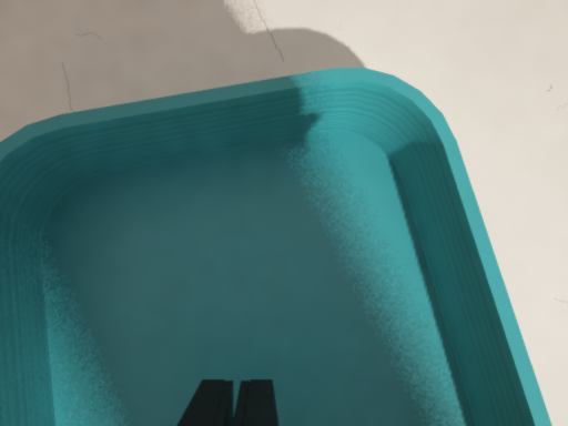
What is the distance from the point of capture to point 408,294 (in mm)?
144

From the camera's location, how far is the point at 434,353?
14.0cm

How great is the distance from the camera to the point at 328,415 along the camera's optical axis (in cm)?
13.4

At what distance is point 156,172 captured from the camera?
0.492 feet

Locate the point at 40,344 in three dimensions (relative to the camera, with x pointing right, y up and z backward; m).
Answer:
(-0.075, -0.040, -0.130)

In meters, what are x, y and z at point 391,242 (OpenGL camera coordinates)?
(0.037, -0.010, -0.148)

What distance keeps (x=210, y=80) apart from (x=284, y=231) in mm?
66

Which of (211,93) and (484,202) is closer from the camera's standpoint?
(211,93)

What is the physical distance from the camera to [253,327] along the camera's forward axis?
0.139m

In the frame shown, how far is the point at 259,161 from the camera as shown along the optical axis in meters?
0.153

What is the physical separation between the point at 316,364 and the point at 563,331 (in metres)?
0.087

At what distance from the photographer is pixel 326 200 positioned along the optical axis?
0.494 feet

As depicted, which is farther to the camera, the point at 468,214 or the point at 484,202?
the point at 484,202

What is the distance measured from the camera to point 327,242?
147 millimetres

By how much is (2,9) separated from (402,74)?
0.523ft

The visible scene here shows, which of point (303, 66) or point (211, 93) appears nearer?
point (211, 93)

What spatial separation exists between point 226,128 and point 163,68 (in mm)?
48
